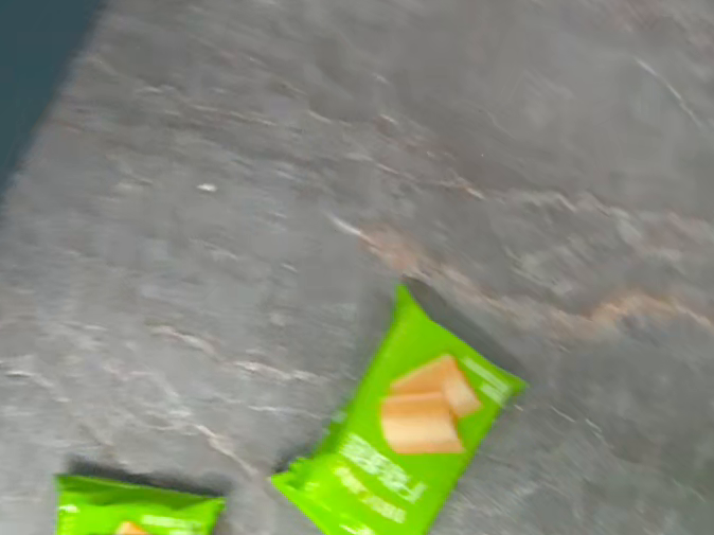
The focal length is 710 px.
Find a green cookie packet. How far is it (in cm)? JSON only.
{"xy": [390, 458], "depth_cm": 22.1}
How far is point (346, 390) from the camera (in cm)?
23.6
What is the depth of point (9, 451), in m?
0.228
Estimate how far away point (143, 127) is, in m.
0.238
